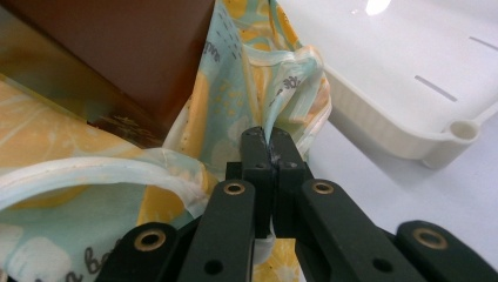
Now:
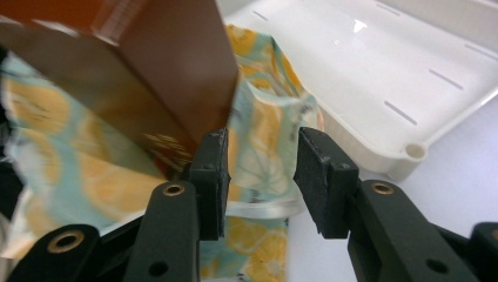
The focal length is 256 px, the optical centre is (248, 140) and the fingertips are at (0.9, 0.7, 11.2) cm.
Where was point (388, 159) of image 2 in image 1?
[426, 141]
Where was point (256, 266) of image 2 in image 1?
[264, 272]
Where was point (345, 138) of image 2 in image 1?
[371, 117]
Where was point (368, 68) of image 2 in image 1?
[393, 39]
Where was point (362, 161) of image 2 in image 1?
[390, 145]
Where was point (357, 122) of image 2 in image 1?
[383, 100]
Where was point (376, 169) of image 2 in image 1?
[408, 155]
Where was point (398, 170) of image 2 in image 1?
[438, 155]
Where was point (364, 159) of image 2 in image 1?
[394, 142]
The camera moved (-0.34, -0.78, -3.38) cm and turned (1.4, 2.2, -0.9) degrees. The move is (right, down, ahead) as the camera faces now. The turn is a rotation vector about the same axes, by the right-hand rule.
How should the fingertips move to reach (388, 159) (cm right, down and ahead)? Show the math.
Match in image 1: (426, 141)
Lens distortion: small
Without the rotation = (426, 141) rotated by (-1.4, -2.2, 0.9) degrees = (412, 150)
Shift in x = 412 − 388 = 24 px
Pixels from centre = 412 − 248 = 164 px
Depth = (focal length × move right − pixels from centre × move ahead) / shift = (256 × (-0.34) − 164 × (-3.38)) / 24 = (-87.04 − (-554.32)) / 24 = 467.28 / 24 = 19.5 cm
Right of the camera = (x − centre x) × depth / focal length = (388 − 248) × 19.5 / 256 = 10.7 cm
Down from the camera = (y − centre y) × depth / focal length = (159 − 140) × 19.5 / 256 = 1.4 cm
Offset = (right, down, depth) − fingertips = (10.7, 1.4, 19.5) − (0.9, 0.7, 11.2) = (9.8, 0.7, 8.3) cm
Is that point where the fingertips would close? no
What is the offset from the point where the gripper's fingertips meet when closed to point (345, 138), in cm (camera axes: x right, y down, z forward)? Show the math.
Match in image 1: (371, 117)
Lens distortion: small
Without the rotation = (371, 117) rotated by (-1.4, -2.2, 0.9) degrees = (359, 125)
Shift in x = 359 − 345 = 14 px
Pixels from centre = 359 − 248 = 111 px
Depth = (focal length × move right − pixels from centre × move ahead) / shift = (256 × (-0.34) − 111 × (-3.38)) / 14 = (-87.04 − (-375.18)) / 14 = 288.14 / 14 = 20.6 cm
Right of the camera = (x − centre x) × depth / focal length = (345 − 248) × 20.6 / 256 = 7.8 cm
Down from the camera = (y − centre y) × depth / focal length = (138 − 140) × 20.6 / 256 = -0.2 cm
Offset = (right, down, depth) − fingertips = (7.8, -0.2, 20.6) − (0.9, 0.7, 11.2) = (6.9, -0.9, 9.4) cm
Is that point where the fingertips would close? no
